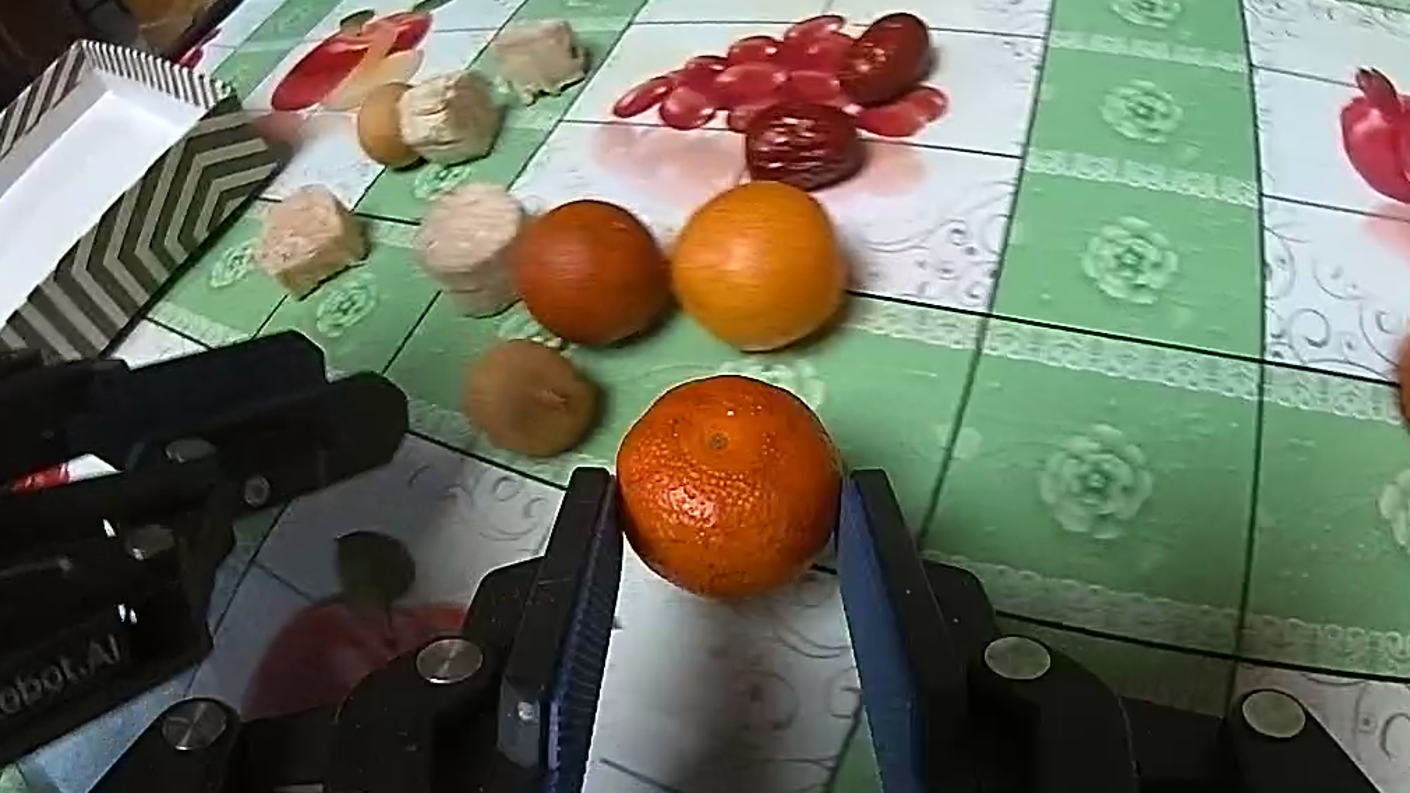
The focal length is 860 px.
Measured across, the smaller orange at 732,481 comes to 31 millimetres.
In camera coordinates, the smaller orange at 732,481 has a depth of 111 millimetres.
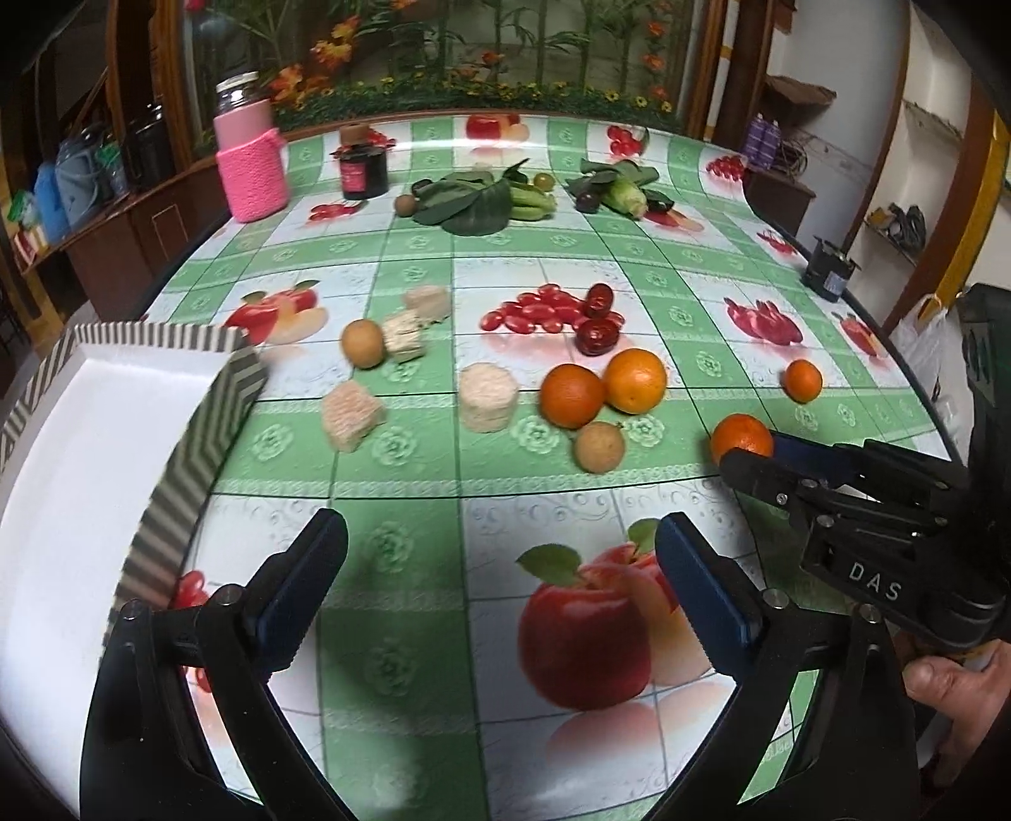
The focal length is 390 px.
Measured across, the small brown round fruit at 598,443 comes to 23 millimetres.
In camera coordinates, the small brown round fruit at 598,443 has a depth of 164 millimetres.
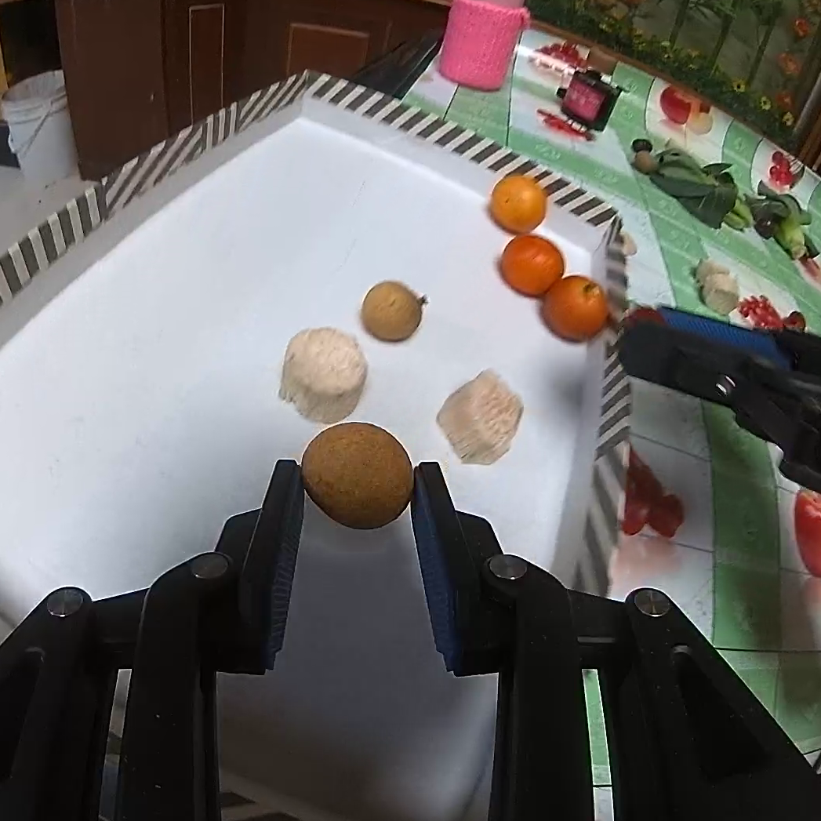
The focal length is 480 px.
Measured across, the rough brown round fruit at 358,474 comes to 26 millimetres.
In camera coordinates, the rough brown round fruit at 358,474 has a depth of 109 millimetres.
